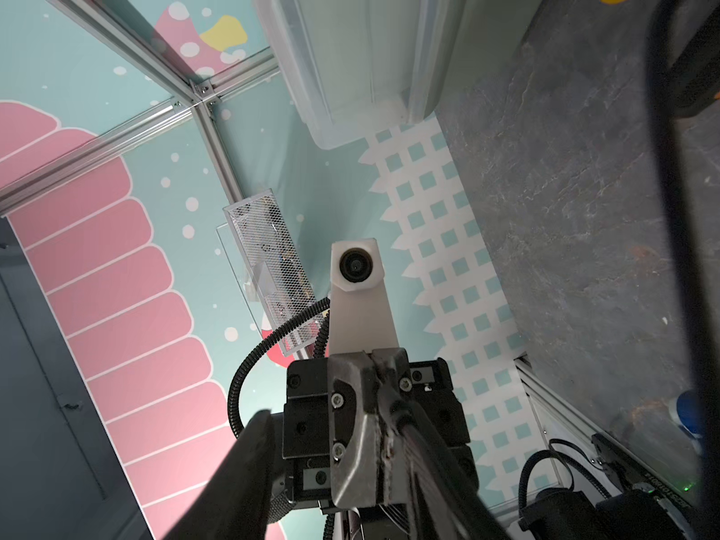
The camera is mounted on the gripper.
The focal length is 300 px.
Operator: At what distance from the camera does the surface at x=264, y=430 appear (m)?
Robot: Somewhere near 0.082 metres.
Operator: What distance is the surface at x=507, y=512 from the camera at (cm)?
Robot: The depth is 70.0 centimetres.
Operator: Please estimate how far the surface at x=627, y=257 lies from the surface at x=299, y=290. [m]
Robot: About 0.406 metres, straight-line.
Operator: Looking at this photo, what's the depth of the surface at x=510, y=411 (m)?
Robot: It's 0.691 metres away.
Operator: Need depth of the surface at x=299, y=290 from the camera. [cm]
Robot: Around 50.7 centimetres.
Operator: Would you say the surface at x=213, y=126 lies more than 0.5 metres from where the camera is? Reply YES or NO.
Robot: YES
